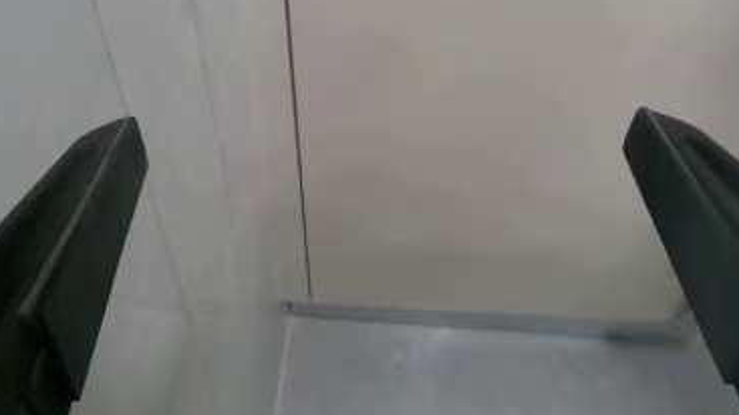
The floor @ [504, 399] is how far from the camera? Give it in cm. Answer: 75.6cm
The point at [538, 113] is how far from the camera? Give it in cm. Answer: 52.0cm
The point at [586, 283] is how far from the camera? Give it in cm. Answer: 67.9cm
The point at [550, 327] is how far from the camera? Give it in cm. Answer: 82.2cm
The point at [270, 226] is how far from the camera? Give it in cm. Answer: 61.4cm
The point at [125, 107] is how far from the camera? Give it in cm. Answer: 25.8cm
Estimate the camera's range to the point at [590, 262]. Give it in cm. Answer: 65.4cm
